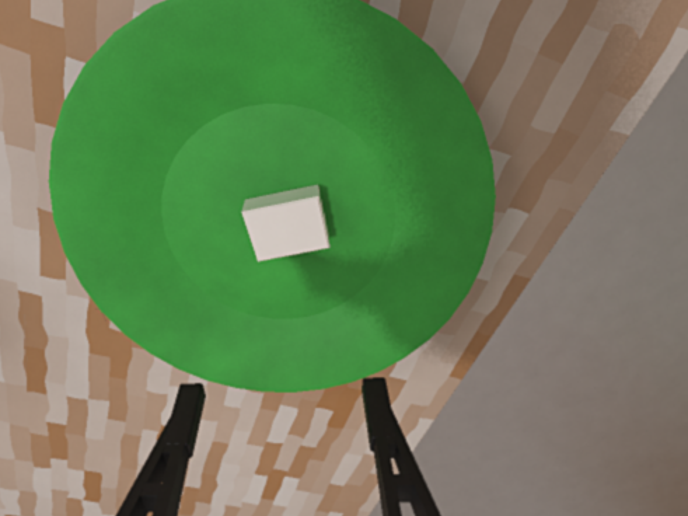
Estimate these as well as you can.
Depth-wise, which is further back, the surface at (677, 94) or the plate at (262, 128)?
the surface at (677, 94)
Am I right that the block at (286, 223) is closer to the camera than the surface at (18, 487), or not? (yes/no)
yes
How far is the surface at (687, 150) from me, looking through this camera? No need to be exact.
91 cm
